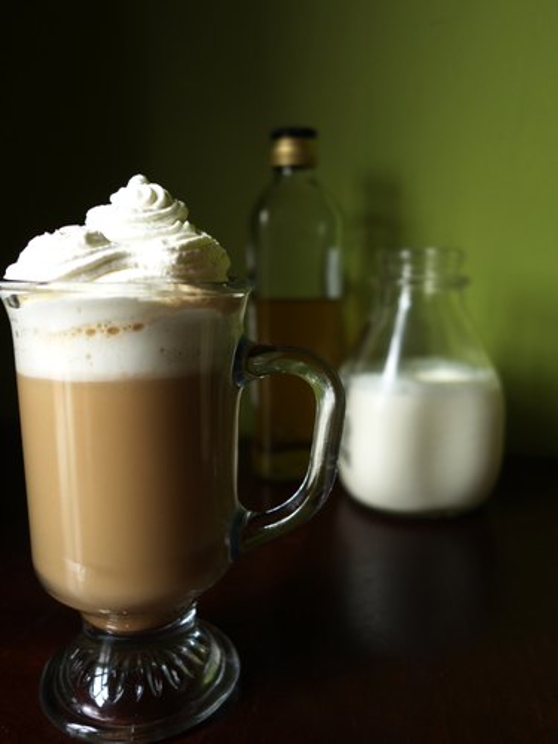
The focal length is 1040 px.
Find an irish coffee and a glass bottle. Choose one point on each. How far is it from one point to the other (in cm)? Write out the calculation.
Irish coffee: at (130, 451), depth ≈ 38.4 cm
Glass bottle: at (292, 293), depth ≈ 61.1 cm
Offset in the image plane ≈ 9.8 cm
Depth offset = 61.1 - 38.4 = 22.7 cm
Distance = √(offset in the image plane² + depth offset²) = √(9.8² + 22.7²) = 24.7 cm
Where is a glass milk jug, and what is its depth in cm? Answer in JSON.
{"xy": [420, 393], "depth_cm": 54.1}
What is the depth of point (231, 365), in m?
0.404
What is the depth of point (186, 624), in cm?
42.3
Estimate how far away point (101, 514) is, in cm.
38.7
